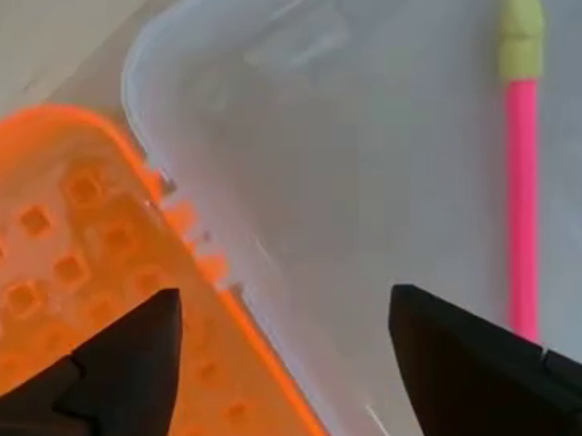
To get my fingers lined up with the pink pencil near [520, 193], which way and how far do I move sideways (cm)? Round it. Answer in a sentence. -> To be in line with the pink pencil near [520, 193], the fingertips should slide 7 cm right.
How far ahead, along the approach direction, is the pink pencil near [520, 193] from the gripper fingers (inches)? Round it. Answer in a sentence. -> Only counting the approach direction, the pink pencil near [520, 193] is forward of the fingertip plane by 2 in.
